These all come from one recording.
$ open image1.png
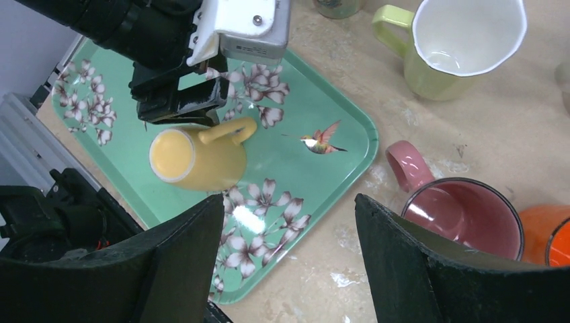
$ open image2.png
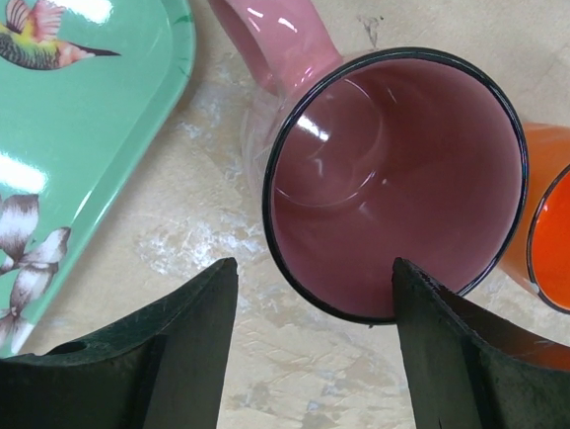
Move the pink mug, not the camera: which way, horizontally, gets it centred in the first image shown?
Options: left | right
left

